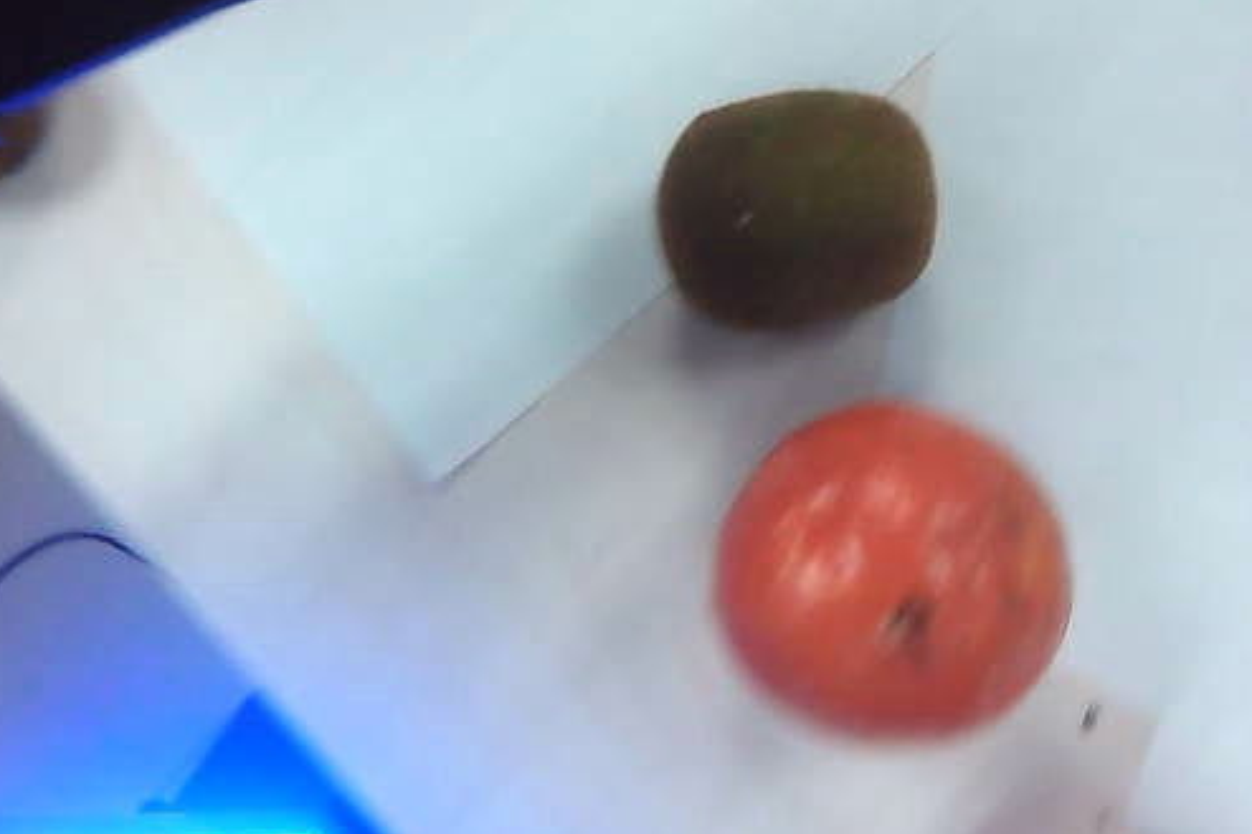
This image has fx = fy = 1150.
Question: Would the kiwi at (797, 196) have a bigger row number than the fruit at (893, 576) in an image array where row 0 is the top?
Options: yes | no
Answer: no

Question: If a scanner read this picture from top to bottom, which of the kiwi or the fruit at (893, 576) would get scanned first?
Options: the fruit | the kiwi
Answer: the kiwi

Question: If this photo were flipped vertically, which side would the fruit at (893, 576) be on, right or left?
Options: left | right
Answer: right

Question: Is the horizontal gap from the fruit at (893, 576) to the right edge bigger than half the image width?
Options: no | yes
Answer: no

